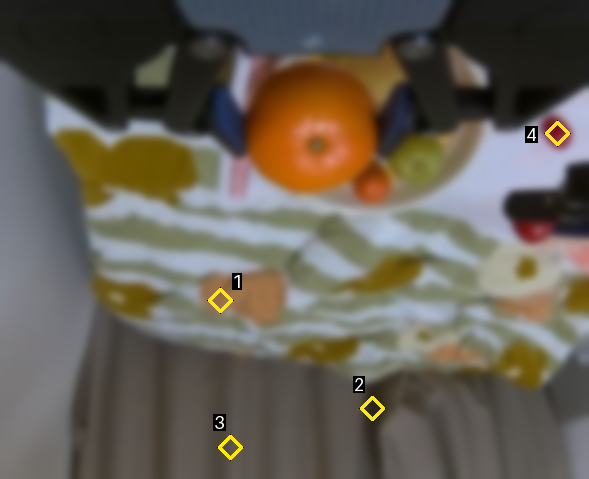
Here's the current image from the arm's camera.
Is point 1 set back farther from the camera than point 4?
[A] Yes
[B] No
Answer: A
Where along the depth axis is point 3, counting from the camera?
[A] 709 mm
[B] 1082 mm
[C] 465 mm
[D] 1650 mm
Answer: B
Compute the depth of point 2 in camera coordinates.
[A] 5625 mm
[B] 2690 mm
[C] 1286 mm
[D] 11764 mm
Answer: C
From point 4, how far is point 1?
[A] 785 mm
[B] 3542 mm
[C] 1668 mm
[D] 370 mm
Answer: A
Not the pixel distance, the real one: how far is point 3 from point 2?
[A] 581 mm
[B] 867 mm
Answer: A
